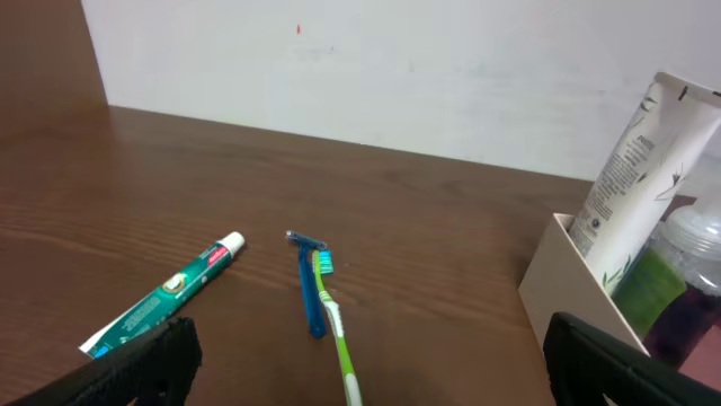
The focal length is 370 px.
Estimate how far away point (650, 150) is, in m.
0.234
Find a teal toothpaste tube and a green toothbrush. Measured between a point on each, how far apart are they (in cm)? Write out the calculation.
Teal toothpaste tube: at (159, 305), depth ≈ 28.2 cm
Green toothbrush: at (321, 255), depth ≈ 35.7 cm
Difference across the image ≈ 12.1 cm
Depth difference = 35.7 - 28.2 = 7.5 cm
Total distance = sqrt(difference across the image^2 + depth difference^2) = sqrt(12.1^2 + 7.5^2) = 14.2 cm
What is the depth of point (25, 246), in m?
0.342
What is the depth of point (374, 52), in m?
0.540
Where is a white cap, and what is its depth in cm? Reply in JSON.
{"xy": [233, 240], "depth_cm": 34.6}
